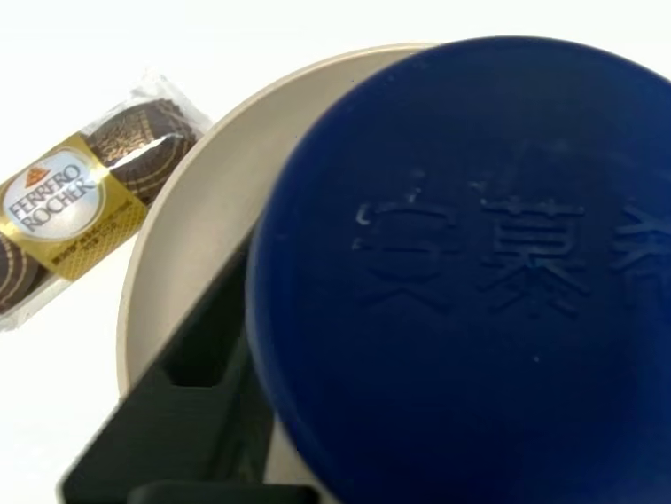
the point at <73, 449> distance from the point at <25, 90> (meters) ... 0.17
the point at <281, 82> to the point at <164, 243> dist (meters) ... 0.08
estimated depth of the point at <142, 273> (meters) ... 0.22
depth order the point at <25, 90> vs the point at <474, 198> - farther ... point at <25, 90>
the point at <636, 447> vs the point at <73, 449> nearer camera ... point at <636, 447>
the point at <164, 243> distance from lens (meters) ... 0.23
